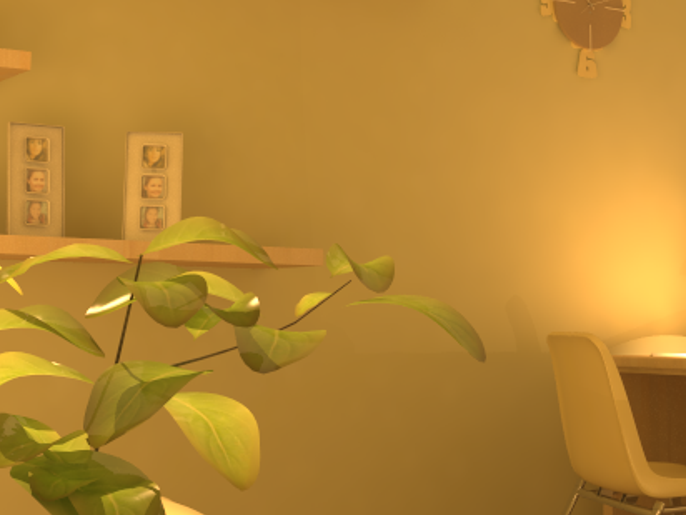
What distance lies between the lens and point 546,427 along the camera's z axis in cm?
431

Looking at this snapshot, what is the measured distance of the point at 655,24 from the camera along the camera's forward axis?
4606 mm

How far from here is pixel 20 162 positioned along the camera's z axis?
3.32 meters

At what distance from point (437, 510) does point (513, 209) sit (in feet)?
2.87

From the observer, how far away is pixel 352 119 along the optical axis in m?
3.99

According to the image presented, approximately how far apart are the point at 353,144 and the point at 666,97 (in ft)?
3.90

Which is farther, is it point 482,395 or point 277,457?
point 482,395

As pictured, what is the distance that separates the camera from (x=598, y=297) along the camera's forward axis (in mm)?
4434

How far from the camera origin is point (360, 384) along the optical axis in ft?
13.0

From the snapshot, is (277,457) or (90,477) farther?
(277,457)

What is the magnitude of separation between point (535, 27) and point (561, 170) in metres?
0.43

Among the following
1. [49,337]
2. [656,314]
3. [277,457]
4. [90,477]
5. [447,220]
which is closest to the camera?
[90,477]

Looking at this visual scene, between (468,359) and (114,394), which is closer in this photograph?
(114,394)

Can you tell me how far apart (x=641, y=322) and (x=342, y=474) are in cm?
114

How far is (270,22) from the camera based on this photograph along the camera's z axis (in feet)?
12.7

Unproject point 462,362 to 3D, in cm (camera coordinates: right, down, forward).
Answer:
(33, 29, 416)

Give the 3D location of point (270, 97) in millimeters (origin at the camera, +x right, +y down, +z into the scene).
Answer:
(-190, -419, 3852)

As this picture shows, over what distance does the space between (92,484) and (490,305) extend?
11.8ft

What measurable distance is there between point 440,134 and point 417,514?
104 cm

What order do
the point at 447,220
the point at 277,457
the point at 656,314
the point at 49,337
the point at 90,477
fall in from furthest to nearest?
the point at 656,314 > the point at 447,220 > the point at 277,457 > the point at 49,337 > the point at 90,477

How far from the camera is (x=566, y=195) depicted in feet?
14.4

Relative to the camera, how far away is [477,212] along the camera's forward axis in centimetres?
420

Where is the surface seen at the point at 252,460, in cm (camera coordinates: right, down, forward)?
(-4, 10, 74)
